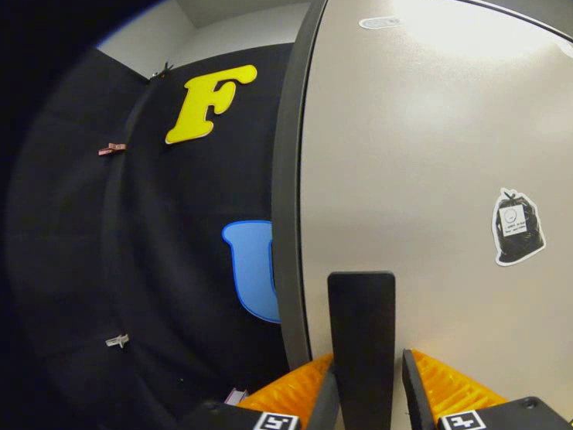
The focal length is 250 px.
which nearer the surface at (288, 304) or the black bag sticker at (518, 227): black bag sticker at (518, 227)
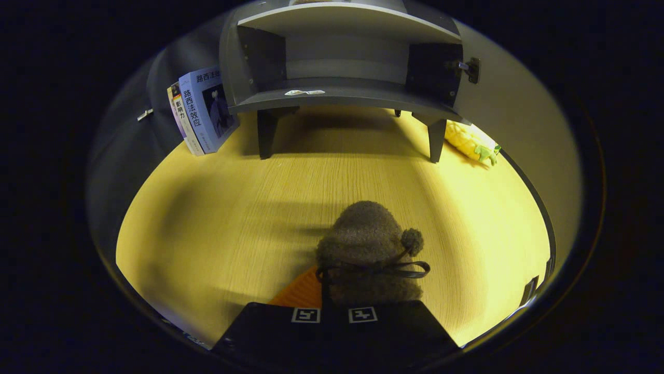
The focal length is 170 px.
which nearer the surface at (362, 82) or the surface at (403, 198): surface at (403, 198)
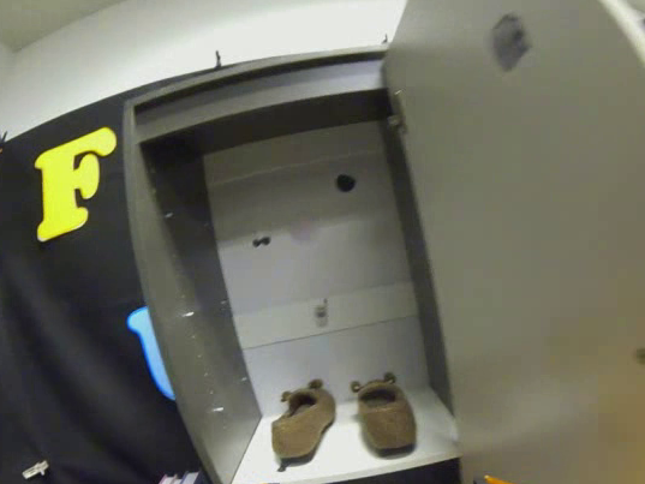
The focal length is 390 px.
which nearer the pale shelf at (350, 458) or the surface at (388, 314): pale shelf at (350, 458)
